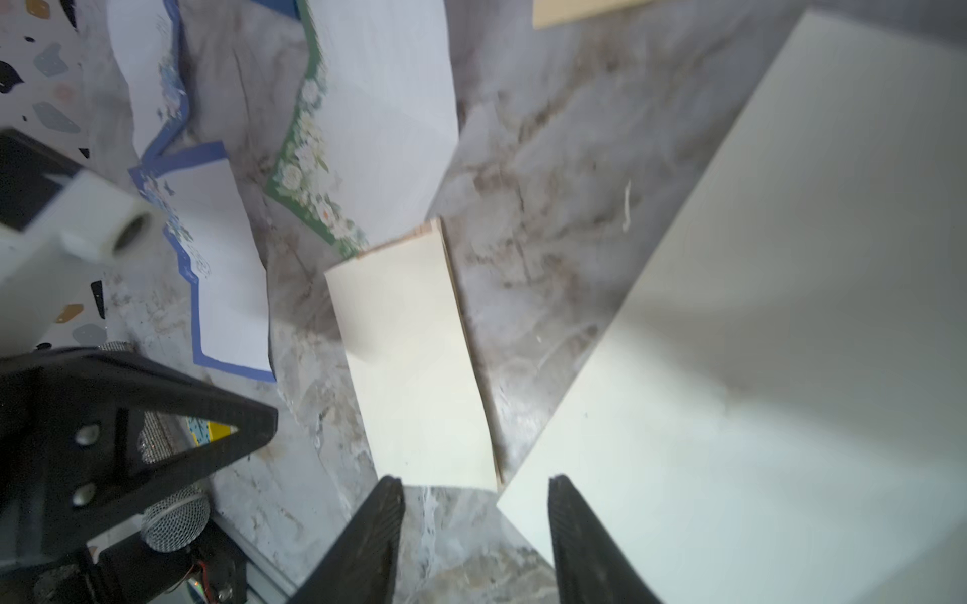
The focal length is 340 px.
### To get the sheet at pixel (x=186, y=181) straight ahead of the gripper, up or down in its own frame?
Up.

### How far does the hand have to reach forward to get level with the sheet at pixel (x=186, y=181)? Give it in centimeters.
Approximately 19.4cm.

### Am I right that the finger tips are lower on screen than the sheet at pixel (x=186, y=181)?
Yes.

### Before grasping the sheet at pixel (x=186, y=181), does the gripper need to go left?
Yes.

